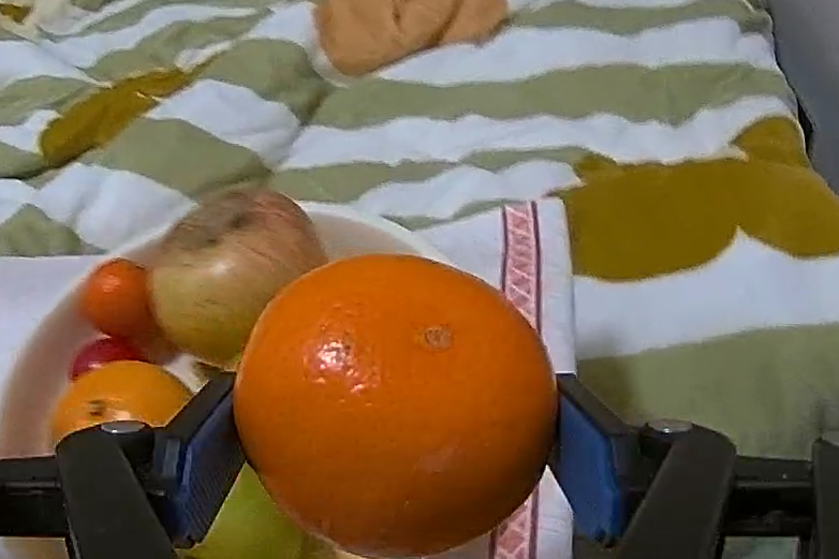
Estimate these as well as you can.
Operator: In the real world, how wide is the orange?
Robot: Just about 0.051 meters.
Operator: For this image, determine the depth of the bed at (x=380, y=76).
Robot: Approximately 0.838 meters.
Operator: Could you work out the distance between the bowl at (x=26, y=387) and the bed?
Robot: About 0.594 meters apart.
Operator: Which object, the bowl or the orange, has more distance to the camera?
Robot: It would be the bowl.
